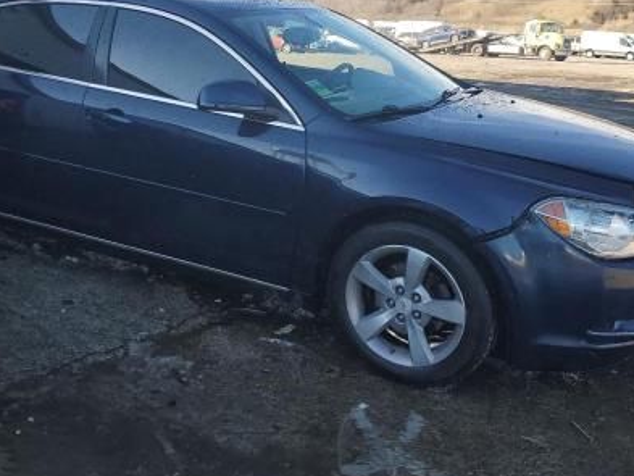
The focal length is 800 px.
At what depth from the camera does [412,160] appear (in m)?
3.36

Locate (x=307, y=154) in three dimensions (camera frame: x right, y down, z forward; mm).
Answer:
(-43, -369, 3519)

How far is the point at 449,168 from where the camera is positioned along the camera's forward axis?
10.9 ft

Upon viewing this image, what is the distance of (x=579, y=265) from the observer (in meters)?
3.17

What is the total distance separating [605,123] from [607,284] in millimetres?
1381

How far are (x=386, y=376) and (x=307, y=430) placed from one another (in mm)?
551

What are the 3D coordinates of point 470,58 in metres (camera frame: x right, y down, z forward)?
(8.36, -9.82, 44.21)

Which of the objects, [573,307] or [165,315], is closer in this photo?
[573,307]

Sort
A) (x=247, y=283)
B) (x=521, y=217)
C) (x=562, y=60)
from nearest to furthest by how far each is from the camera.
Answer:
(x=521, y=217), (x=247, y=283), (x=562, y=60)

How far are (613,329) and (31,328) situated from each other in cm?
260

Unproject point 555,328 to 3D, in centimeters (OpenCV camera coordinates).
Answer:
(93, 35, 324)

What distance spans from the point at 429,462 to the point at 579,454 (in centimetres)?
60

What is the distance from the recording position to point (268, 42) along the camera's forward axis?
3817 millimetres

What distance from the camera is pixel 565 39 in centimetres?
4732

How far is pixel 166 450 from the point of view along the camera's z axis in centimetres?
294

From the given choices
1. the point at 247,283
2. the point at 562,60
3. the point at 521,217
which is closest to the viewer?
the point at 521,217

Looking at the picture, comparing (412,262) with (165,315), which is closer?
(412,262)

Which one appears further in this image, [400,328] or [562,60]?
[562,60]

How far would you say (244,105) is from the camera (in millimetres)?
3510

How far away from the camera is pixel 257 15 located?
403cm

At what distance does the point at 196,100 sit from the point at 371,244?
109cm

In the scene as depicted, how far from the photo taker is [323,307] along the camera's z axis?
3.79 metres

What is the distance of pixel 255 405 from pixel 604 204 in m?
1.59
